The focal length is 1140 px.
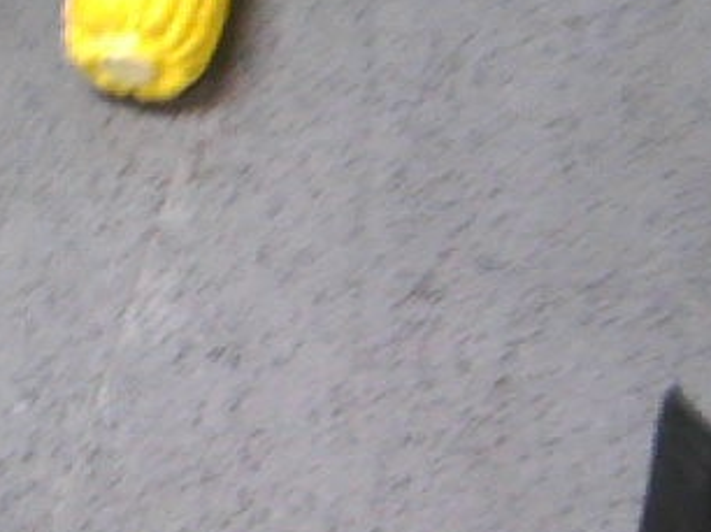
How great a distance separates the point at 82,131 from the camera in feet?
1.219

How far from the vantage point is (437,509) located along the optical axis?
301mm

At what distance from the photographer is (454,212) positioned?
0.359 metres

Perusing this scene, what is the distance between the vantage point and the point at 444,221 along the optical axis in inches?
14.04

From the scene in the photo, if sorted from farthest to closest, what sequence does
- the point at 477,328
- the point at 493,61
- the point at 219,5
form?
the point at 493,61, the point at 219,5, the point at 477,328

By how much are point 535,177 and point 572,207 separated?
0.016 m

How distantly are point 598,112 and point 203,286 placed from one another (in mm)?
147

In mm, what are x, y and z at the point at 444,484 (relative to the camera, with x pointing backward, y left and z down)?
(-305, -23, 57)

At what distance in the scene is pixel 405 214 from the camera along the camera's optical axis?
35.8 cm

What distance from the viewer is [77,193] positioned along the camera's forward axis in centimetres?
35.6

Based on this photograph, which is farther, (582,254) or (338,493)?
(582,254)

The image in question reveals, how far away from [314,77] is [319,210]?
59 mm

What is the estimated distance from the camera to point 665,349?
33.3cm

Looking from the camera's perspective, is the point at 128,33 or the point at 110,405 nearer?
the point at 110,405

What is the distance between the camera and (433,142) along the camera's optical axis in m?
0.376

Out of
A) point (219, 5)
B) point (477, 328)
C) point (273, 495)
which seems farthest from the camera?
point (219, 5)

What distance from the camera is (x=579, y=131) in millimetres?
382

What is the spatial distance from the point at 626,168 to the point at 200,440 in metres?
0.163

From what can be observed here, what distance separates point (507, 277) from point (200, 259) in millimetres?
92

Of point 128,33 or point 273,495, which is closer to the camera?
point 273,495

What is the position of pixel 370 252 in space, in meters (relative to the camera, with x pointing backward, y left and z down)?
(-0.349, -0.005, -0.004)

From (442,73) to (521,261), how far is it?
0.082 m

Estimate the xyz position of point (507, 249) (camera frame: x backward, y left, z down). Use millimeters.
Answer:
(-352, -46, -5)
